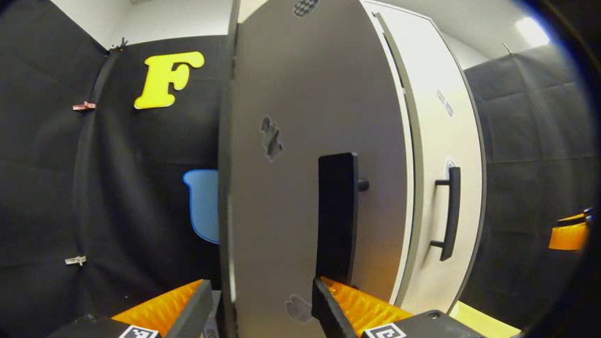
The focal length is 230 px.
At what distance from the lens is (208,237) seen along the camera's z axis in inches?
31.21

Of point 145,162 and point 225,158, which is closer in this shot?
point 225,158

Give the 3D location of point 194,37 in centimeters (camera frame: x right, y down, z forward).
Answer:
(-50.0, -77.9, 85.8)

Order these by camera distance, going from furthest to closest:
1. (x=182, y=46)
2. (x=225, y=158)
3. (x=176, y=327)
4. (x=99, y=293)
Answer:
(x=182, y=46), (x=99, y=293), (x=225, y=158), (x=176, y=327)

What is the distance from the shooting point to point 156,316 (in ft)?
0.235

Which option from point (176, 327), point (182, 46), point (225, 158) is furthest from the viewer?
point (182, 46)

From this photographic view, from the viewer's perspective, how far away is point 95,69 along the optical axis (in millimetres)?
615

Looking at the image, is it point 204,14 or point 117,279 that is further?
point 204,14

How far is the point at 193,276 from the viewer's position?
2.462 ft

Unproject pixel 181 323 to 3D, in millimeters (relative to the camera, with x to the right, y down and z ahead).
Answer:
(-54, 87, 72)

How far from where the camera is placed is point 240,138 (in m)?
0.347

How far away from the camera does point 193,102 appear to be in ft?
2.720

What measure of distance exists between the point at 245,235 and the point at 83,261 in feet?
2.824

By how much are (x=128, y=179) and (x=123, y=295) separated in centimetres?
62.9

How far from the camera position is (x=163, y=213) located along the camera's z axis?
0.747 meters

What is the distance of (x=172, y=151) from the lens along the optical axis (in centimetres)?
78.5

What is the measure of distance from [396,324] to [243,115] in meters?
0.356

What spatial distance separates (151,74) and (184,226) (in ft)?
2.647

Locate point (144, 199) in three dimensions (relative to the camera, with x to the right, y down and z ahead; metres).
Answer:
(-0.620, 0.139, 0.724)

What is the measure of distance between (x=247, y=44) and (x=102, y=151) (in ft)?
2.663

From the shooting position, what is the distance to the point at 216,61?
877 mm

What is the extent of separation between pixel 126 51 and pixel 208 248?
3.935 feet

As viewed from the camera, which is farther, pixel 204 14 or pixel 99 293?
pixel 204 14
